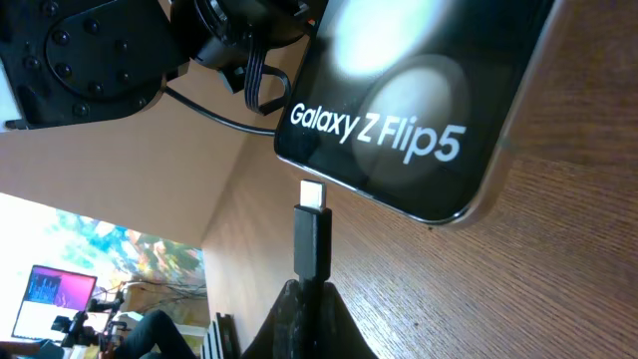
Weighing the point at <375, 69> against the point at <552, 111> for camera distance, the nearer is the point at <375, 69>.
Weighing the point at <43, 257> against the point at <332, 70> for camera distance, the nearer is the point at <332, 70>.
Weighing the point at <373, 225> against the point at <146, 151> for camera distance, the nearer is the point at <373, 225>.
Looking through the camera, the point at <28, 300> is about 183.3 centimetres away.
